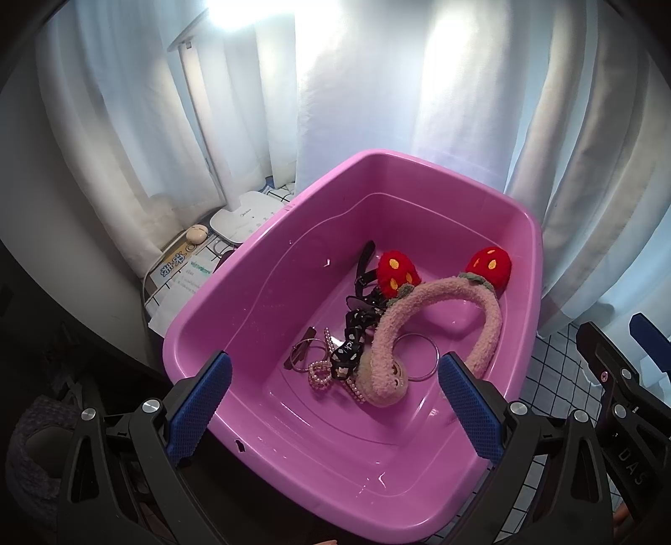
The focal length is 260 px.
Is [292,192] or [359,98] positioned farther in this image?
[292,192]

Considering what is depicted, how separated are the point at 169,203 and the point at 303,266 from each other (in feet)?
1.276

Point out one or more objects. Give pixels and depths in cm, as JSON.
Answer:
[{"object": "pink tub", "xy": [519, 235], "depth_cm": 24.6}]

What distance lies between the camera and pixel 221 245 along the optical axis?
0.486m

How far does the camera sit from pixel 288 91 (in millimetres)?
373

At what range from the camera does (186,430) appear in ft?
0.211

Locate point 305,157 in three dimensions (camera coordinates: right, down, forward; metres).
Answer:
(-0.044, -0.184, 0.352)

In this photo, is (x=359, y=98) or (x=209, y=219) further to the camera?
(x=209, y=219)

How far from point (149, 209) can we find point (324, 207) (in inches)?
16.36

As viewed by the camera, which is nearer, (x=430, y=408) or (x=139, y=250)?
(x=430, y=408)

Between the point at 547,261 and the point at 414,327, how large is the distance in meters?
0.229

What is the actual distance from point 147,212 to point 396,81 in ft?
1.736

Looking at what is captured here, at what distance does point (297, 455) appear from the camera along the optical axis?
16.2 centimetres

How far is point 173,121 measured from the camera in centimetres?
31.1

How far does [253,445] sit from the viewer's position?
0.428 feet

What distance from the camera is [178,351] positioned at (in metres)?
0.168

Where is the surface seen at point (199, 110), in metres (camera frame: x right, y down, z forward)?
(-0.227, -0.285, 0.319)

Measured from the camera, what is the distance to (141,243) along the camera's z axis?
1.327 feet
